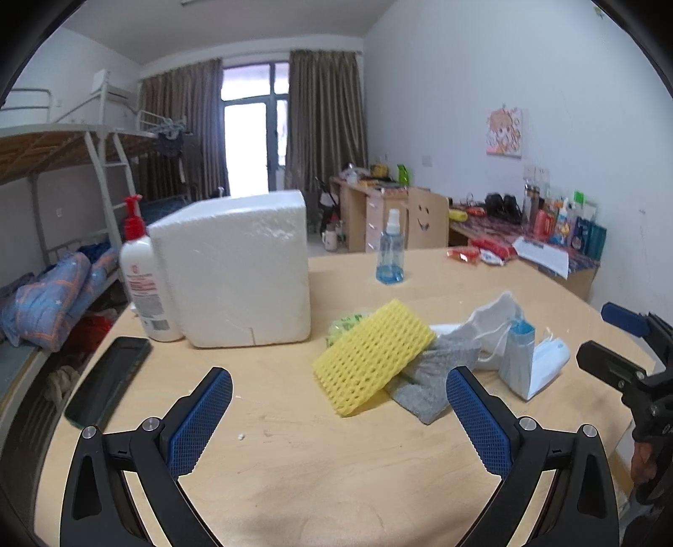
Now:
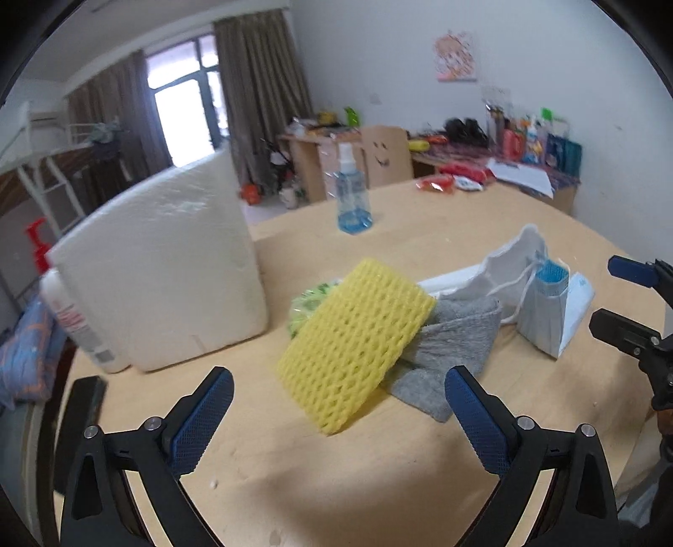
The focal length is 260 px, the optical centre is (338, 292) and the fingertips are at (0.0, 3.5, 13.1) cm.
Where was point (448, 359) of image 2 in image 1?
[438, 378]
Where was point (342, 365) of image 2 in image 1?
[363, 367]
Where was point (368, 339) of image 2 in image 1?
[385, 352]
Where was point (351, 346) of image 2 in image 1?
[372, 355]
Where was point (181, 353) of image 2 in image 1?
[233, 339]
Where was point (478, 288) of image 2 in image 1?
[467, 333]
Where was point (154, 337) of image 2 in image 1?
[217, 320]
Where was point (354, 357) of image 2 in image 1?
[373, 363]
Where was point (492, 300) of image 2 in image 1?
[476, 342]
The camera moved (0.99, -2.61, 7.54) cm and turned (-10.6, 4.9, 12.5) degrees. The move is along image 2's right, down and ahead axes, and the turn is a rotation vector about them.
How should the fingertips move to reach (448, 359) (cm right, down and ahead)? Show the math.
Match in image 1: (438, 378)
Lens distortion: small
With the camera's turn undone = (438, 378) rotated by (10.6, -4.9, -12.5) degrees = (420, 306)
Parallax in y = 306 - 359 = -53 px
Pixels from centre = 306 - 292 = 14 px
Depth = (focal length × move down - pixels from centre × move ahead) / parallax = (260 × (-2.61) - 14 × 7.54) / (-53) = (-678.6 - 105.56) / (-53) = -784.16 / (-53) = 14.8 cm
Right of the camera ≈ 6.8 cm
Down from the camera ≈ 4.1 cm
From the fingertips = (right, down, depth) - fingertips = (6.8, 4.1, 14.8) - (0.0, 3.5, 13.1) = (6.8, 0.6, 1.7) cm
Between the fingers? no
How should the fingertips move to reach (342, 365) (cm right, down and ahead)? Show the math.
Match in image 1: (363, 367)
Lens distortion: small
With the camera's turn undone = (363, 367) rotated by (10.6, -4.9, -12.5) degrees = (350, 313)
Parallax in y = 313 - 365 = -52 px
Pixels from centre = 313 - 292 = 21 px
Depth = (focal length × move down - pixels from centre × move ahead) / parallax = (260 × (-2.61) - 21 × 7.54) / (-52) = (-678.6 - 158.34) / (-52) = -836.94 / (-52) = 16.1 cm
Right of the camera = (x - centre x) × depth / focal length = (342 - 338) × 16.1 / 260 = 0.2 cm
Down from the camera = (y - centre y) × depth / focal length = (365 - 292) × 16.1 / 260 = 4.5 cm
From the fingertips = (right, down, depth) - fingertips = (0.2, 4.5, 16.1) - (0.0, 3.5, 13.1) = (0.2, 1.0, 3.0) cm
Between the fingers? no
